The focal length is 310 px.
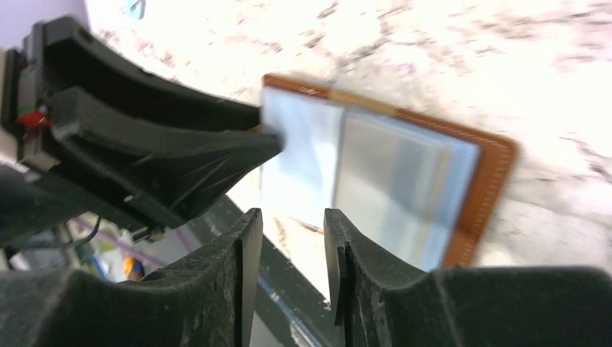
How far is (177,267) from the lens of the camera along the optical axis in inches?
3.13

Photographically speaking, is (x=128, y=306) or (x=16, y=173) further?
(x=16, y=173)

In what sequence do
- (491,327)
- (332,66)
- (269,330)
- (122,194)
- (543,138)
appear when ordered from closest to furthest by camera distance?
(491,327), (543,138), (122,194), (332,66), (269,330)

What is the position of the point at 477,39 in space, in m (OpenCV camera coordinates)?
(0.069, -0.056, 0.127)

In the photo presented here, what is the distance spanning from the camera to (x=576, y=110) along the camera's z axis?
4.40 inches

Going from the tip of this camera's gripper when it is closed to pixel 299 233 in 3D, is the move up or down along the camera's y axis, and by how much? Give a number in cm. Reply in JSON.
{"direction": "down", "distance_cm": 2.9}

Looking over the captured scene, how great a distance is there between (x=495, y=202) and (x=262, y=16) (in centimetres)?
18.3

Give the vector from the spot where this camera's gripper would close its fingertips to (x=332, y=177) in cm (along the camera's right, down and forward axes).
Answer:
(2.2, -1.7, 4.9)

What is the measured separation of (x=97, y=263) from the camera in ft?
6.599

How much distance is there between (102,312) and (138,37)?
42.9 centimetres

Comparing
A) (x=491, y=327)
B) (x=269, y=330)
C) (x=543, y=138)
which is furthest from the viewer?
(x=269, y=330)

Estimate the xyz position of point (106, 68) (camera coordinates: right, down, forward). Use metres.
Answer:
(-0.098, -0.052, 0.150)

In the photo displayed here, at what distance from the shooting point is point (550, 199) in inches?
4.96

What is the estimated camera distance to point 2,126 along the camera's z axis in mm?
113

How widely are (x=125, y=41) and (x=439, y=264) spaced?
0.462m

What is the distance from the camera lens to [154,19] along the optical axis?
33.2 cm

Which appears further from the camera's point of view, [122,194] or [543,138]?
[122,194]

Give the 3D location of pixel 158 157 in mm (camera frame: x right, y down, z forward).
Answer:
(-76, -9, 158)

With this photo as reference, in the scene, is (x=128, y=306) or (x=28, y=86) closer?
(x=128, y=306)

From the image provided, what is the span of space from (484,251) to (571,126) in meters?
0.068

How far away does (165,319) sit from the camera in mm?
51

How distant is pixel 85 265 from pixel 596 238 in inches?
99.47

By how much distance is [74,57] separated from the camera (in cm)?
14.0

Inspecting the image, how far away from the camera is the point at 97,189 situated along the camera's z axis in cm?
14.5

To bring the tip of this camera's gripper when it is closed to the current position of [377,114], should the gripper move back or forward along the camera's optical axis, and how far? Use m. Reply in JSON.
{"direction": "forward", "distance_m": 0.019}

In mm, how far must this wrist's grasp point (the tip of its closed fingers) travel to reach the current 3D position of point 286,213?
97

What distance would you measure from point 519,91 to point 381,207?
3.36 inches
